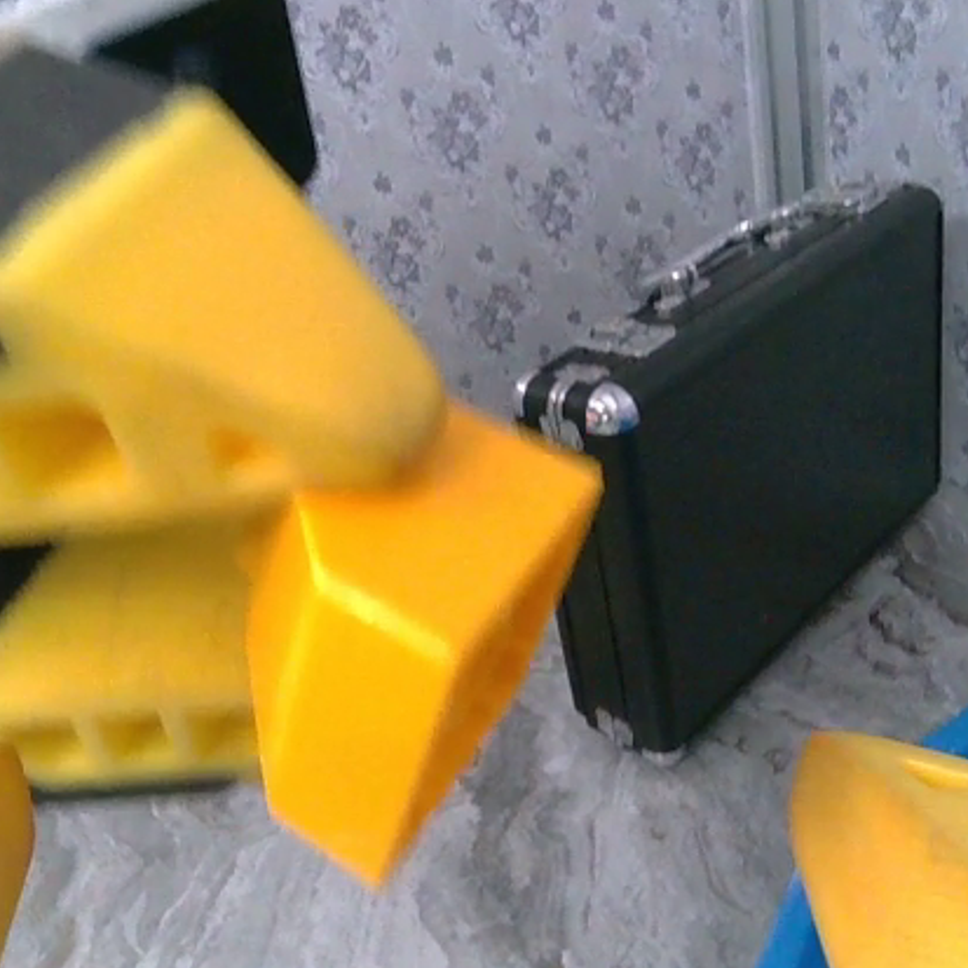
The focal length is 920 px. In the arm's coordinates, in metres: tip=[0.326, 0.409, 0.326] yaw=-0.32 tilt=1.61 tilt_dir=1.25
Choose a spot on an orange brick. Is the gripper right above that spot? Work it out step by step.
Orange brick: pixel (399, 624)
Spot straight below the gripper: (412, 783)
Offset right in the picture ≈ 0.006 m
Offset up in the picture ≈ -0.016 m (measured in the arm's xy plane; from this camera angle, the point appears above the landing spot)
Picture right, in the arm's axes = (cos(yaw), sin(yaw)) = (cos(-0.32), sin(-0.32)) = (0.949, -0.315)
Picture up, in the arm's axes = (-sin(yaw), cos(yaw)) = (0.315, 0.949)
Move = offset right × picture right + offset up × picture up = 0.006 × (0.949, -0.315) + (-0.016) × (0.315, 0.949) = (0.001, -0.017) m
New position = tip + move = (0.326, 0.409) + (0.001, -0.017) = (0.327, 0.392) m
Length of the move = √(0.001² + (-0.017)²) = 0.017 m
Lined up (within 0.02 m)? 0.017 < 0.02, so yes
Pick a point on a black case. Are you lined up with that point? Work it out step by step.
Black case: pixel (798, 439)
Spot straight below the gripper: (412, 783)
Offset right in the picture ≈ 0.168 m
Offset up in the picture ≈ 0.346 m
Picture right, in the arm's axes = (cos(yaw), sin(yaw)) = (cos(-0.32), sin(-0.32)) = (0.949, -0.315)
Picture up, in the arm's axes = (-sin(yaw), cos(yaw)) = (0.315, 0.949)
Move = offset right × picture right + offset up × picture up = 0.168 × (0.949, -0.315) + 0.346 × (0.315, 0.949) = (0.268, 0.275) m
New position = tip + move = (0.326, 0.409) + (0.268, 0.275) = (0.594, 0.684) m
Length of the move = √(0.268² + 0.275²) = 0.384 m
Lined up (within 0.02 m)? 0.384 ≥ 0.02, so no
